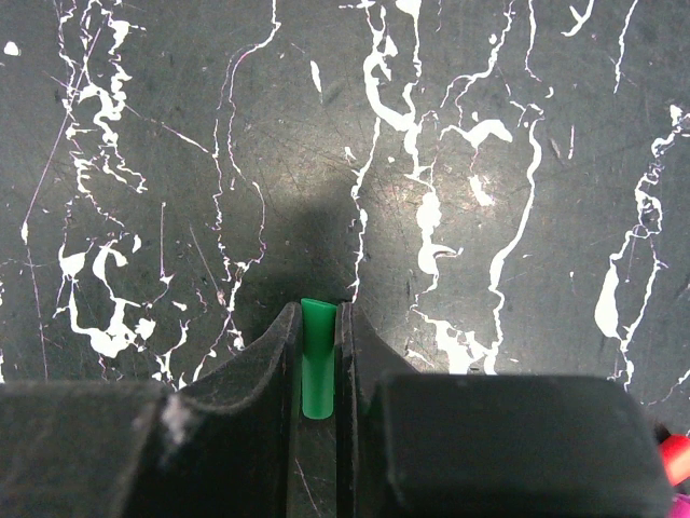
**Question:** Distance of the spot at x=514, y=222 from the lens?
1: 1.5 cm
2: 3.2 cm
3: 6.9 cm
4: 15.0 cm
**Answer:** 4

**Question:** If I drew a straight line from the spot at x=135, y=85 to the green cap at x=315, y=357, how long would it be?
1: 38.3 cm
2: 20.6 cm
3: 11.1 cm
**Answer:** 3

**Question:** Now find how far the spot at x=648, y=350 is from the spot at x=514, y=222.
1: 7.1 cm
2: 0.7 cm
3: 1.5 cm
4: 3.2 cm
**Answer:** 1

**Question:** Report the depth value at the green cap at x=315, y=357.
1: 3.0 cm
2: 6.6 cm
3: 1.4 cm
4: 14.5 cm
**Answer:** 4

**Question:** Now find how far the spot at x=537, y=181 is from the spot at x=445, y=83.
1: 2.5 cm
2: 4.7 cm
3: 8.8 cm
**Answer:** 2

